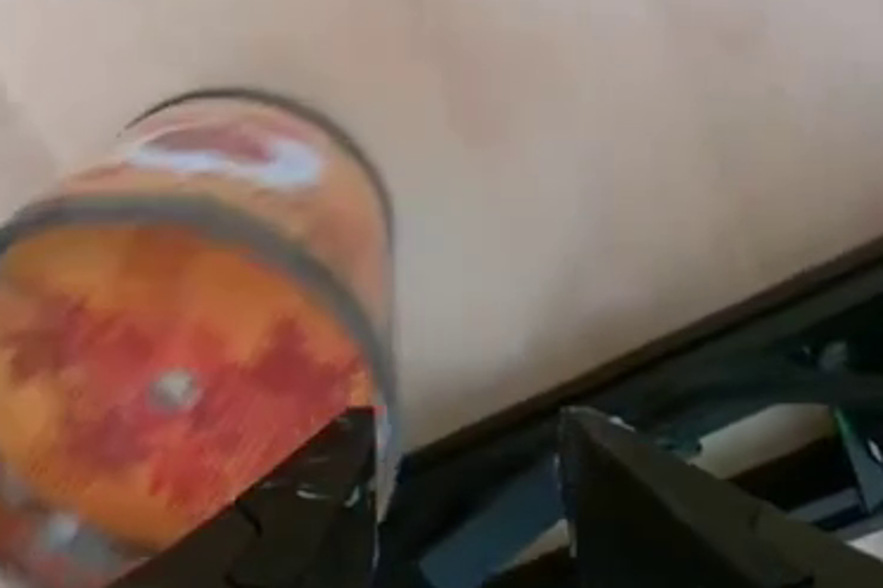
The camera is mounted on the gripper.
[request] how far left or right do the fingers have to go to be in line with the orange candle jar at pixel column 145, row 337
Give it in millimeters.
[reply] Looks like 53mm to the left.
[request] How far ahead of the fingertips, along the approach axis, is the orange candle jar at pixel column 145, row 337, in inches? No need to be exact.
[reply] About 1in along the axis.
